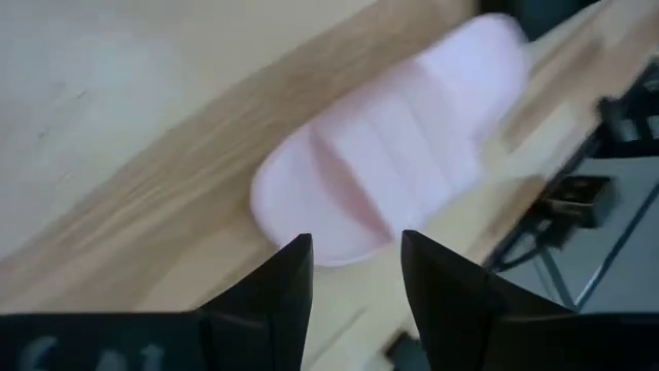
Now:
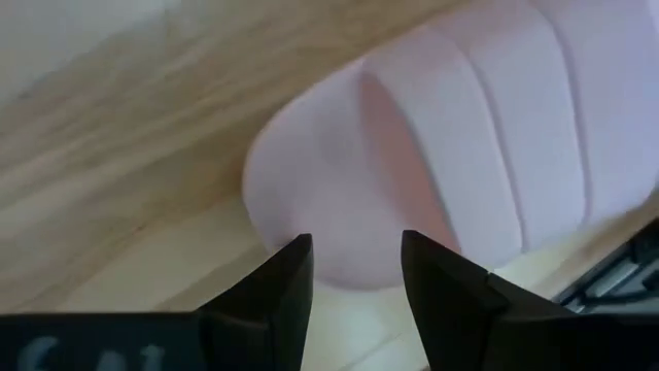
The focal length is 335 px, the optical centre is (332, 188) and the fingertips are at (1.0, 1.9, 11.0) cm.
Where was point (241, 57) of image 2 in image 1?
[241, 130]
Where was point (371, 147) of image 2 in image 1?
[325, 174]
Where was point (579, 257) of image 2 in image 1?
[488, 234]
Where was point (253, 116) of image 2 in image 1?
[250, 165]
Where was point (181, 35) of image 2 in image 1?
[207, 123]
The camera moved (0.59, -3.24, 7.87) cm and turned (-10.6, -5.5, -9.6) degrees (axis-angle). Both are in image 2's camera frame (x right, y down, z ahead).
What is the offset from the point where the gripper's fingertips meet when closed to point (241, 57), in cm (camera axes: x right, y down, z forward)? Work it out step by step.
In image 1: (241, 130)
Lens distortion: small
Corrected for the turn = (241, 130) rotated by (10.6, 5.5, 9.6) degrees = (287, 53)
Shift in x = 287 - 241 = 46 px
Pixels from centre = 287 - 332 = -45 px
Depth = (focal length * move right - pixels from centre * move ahead) / shift = (335 * 0.59 - (-45) * 7.87) / 46 = (197.65 - (-354.15)) / 46 = 551.8 / 46 = 12.0 cm
Right of the camera = (x - centre x) * depth / focal length = (241 - 332) * 12.0 / 335 = -3.3 cm
Down from the camera = (y - centre y) * depth / focal length = (57 - 188) * 12.0 / 335 = -4.7 cm
Offset = (right, down, depth) - fingertips = (-3.3, -4.7, 12.0) - (1.0, 1.9, 11.0) = (-4.3, -6.6, 1.0) cm
Between the fingers? no
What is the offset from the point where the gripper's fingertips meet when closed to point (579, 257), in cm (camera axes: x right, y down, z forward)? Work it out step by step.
In image 1: (488, 234)
Lens distortion: small
Corrected for the turn = (488, 234) rotated by (10.6, 5.5, 9.6) degrees = (521, 202)
Shift in x = 521 - 579 = -58 px
Pixels from centre = 521 - 332 = 189 px
Depth = (focal length * move right - pixels from centre * move ahead) / shift = (335 * 0.59 - 189 * 7.87) / (-58) = (197.65 - 1487.43) / (-58) = -1289.78 / (-58) = 22.2 cm
Right of the camera: about 16.6 cm
Down from the camera: about 4.6 cm
Offset = (right, down, depth) - fingertips = (16.6, 4.6, 22.2) - (1.0, 1.9, 11.0) = (15.6, 2.7, 11.2) cm
Between the fingers? no
